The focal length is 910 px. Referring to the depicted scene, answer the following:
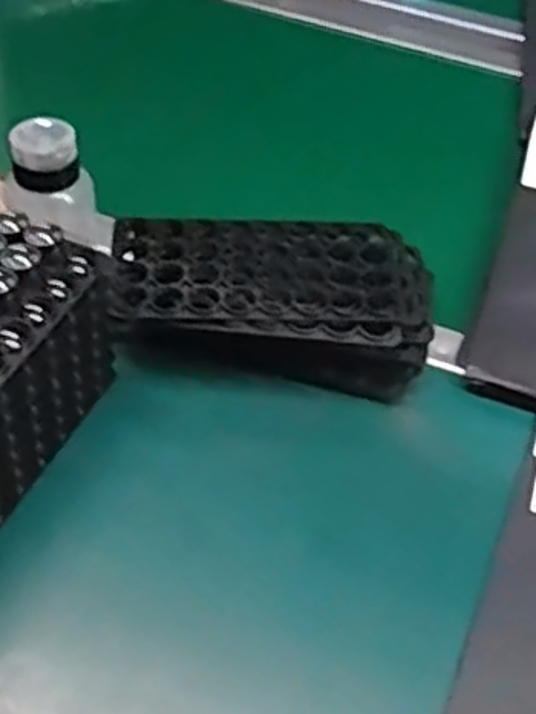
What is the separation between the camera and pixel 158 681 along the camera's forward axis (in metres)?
0.481

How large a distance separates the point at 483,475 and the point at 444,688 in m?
0.143

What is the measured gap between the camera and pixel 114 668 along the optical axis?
19.00 inches

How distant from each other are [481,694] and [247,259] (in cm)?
31.0

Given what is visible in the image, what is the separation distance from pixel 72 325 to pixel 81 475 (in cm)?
9.4

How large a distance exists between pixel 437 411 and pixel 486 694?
19.3 centimetres

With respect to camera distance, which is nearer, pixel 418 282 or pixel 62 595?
pixel 62 595

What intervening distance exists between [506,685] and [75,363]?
0.307 m

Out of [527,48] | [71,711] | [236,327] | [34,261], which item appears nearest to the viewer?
[71,711]

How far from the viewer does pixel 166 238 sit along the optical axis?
2.070ft

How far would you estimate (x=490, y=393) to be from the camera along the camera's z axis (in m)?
0.619

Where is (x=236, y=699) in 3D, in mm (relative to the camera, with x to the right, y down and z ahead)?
(-17, 180, 477)

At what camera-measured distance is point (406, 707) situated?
479mm

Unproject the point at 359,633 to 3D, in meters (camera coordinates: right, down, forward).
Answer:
(0.051, 0.155, 0.508)

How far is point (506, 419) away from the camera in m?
0.606

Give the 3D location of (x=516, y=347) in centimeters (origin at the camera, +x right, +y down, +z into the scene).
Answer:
(17.5, -0.7, 64.2)

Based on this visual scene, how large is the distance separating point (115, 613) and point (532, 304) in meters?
0.373

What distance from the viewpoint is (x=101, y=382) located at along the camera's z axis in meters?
0.596

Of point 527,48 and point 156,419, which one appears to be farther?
point 527,48

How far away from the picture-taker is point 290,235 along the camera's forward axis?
643 millimetres

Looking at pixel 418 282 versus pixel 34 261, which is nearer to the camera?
pixel 34 261

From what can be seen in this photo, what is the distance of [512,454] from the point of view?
588 mm

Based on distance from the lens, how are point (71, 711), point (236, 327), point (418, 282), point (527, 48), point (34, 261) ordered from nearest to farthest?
1. point (71, 711)
2. point (34, 261)
3. point (236, 327)
4. point (418, 282)
5. point (527, 48)
